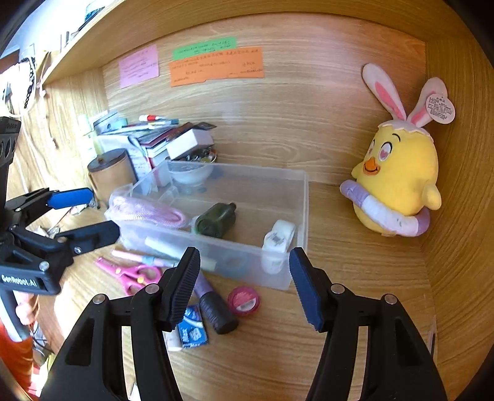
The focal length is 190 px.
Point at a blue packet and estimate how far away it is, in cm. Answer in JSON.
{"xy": [193, 330], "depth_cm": 16.2}
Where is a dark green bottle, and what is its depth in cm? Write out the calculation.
Position in the image: (216, 220)
Opposite edges: (207, 210), (228, 229)
Span in the image = √((228 − 207)² + (229 − 210)²) = 28 px
Actual span ≈ 3.8 cm
Distance = focal length × actual span / span in the image = 190 × 3.8 / 28 = 25.8 cm
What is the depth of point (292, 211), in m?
0.310
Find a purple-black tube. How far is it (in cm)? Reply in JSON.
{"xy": [215, 308], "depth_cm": 16.7}
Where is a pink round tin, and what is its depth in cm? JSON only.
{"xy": [244, 301], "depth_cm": 18.6}
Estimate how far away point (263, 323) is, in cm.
17.3
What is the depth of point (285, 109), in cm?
31.6
